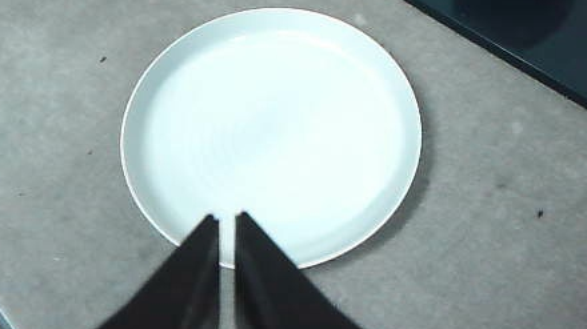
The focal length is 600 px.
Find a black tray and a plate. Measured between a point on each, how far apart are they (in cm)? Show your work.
Black tray: pixel (570, 33), depth ≈ 39.3 cm
Plate: pixel (274, 113), depth ≈ 39.4 cm
Difference across the image ≈ 19.9 cm
Depth difference = 39.4 - 39.3 = 0.1 cm
Total distance = √(difference across the image² + depth difference²) = √(19.9² + 0.1²) = 19.9 cm
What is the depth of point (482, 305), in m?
0.318
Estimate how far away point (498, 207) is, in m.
0.344
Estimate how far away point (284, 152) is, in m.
0.378
